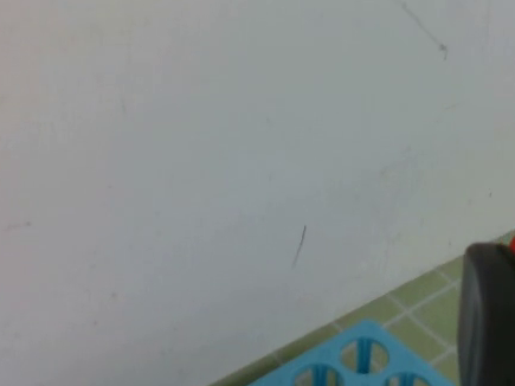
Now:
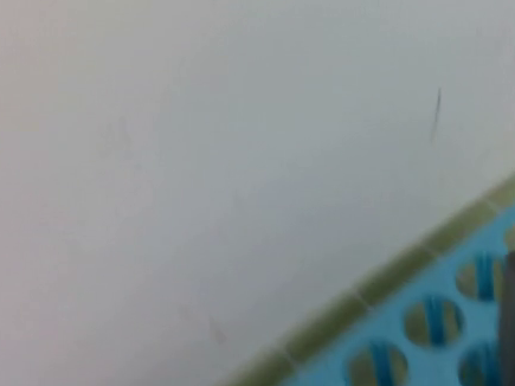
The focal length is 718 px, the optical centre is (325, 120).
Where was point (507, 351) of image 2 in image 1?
on the gripper
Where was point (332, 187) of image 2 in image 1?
[200, 293]
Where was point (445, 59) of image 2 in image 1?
[312, 196]
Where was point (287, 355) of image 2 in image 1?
out of view
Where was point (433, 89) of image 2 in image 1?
[300, 219]
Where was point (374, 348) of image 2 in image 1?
out of view
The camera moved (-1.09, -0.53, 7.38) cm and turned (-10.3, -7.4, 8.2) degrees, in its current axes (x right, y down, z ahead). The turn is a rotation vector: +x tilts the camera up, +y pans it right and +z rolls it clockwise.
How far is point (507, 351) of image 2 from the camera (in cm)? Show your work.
Same point in image 1: it moves with the camera, so can't triangulate
Depth by eye ≈ 8.3 cm
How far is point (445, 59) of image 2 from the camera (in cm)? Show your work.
Same point in image 1: (312, 196)
Lens distortion: small
Corrected for the turn = (312, 196) rotated by (10.3, 7.4, -8.2) degrees = (407, 61)
Disparity in x = 407 - 445 = -38 px
Pixels from centre = 407 - 325 = 82 px
Depth = (focal length · move right - pixels from centre · move ahead) / disparity = (718 · (-1.09) - 82 · 7.38) / (-38) = (-782.62 - 605.16) / (-38) = -1387.78 / (-38) = 36.5 cm
